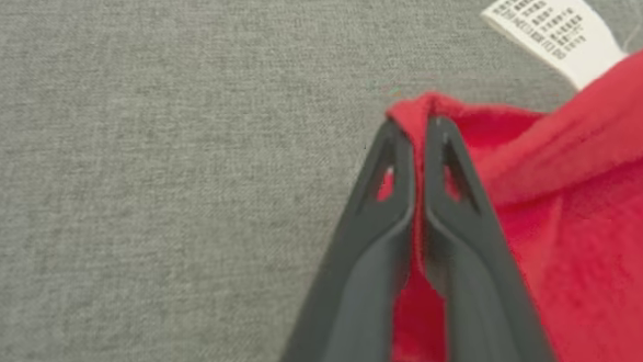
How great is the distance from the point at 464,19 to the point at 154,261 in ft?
0.429

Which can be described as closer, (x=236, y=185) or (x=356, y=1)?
(x=236, y=185)

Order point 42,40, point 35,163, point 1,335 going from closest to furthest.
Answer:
point 1,335 → point 35,163 → point 42,40

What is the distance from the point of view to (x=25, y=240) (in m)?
0.139

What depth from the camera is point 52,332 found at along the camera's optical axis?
0.130 m

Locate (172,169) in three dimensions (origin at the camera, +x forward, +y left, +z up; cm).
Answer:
(15.0, 3.9, 0.4)

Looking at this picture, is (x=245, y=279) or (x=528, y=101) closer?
(x=245, y=279)

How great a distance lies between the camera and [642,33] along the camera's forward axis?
190 mm

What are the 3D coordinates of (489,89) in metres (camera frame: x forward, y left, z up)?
(0.170, -0.055, 0.030)

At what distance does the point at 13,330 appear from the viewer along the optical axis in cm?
12.9

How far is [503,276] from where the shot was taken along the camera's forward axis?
0.068 meters

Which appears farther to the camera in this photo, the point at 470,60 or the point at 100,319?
the point at 470,60

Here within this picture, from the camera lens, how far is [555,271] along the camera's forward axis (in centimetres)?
13.8

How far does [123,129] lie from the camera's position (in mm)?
156

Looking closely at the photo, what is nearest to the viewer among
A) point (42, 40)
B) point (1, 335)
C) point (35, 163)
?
point (1, 335)

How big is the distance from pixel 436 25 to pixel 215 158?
0.092 m

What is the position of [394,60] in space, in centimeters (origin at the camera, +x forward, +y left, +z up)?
(17.4, -2.4, 4.0)

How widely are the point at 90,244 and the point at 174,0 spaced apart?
8.9 cm

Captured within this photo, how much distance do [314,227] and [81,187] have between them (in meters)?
0.060

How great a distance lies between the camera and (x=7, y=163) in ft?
0.492

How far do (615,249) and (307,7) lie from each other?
0.415ft

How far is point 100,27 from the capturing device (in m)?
0.176

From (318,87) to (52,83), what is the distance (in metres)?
0.077
